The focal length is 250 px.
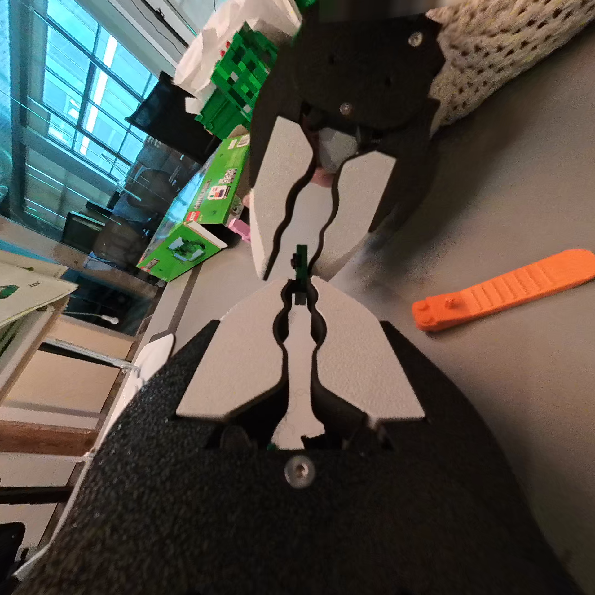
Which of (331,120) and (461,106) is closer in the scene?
(331,120)

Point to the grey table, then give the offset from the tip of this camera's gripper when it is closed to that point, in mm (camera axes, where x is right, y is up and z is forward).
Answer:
[514, 198], offset (120, 46, -6)

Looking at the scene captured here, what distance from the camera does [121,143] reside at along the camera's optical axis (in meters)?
4.680

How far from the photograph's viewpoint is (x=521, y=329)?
0.367 ft

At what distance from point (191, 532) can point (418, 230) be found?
7.40 inches

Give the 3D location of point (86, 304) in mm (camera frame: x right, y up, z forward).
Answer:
(-2809, -97, 3321)

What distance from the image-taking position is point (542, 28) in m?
0.148

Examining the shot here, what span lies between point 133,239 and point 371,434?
3464 mm

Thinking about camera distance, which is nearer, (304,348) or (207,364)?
(207,364)

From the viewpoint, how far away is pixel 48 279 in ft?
1.198

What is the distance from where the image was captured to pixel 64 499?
1.352 meters

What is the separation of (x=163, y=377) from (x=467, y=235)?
0.558 ft

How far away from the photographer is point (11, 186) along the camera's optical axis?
4645 mm

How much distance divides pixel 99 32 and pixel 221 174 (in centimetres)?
506.9

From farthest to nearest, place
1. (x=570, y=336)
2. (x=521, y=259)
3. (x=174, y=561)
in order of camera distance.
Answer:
(x=521, y=259)
(x=570, y=336)
(x=174, y=561)

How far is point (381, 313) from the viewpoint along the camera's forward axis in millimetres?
165

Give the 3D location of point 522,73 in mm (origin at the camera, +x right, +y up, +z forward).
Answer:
(153, 153, 170)

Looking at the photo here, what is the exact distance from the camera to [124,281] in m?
3.463
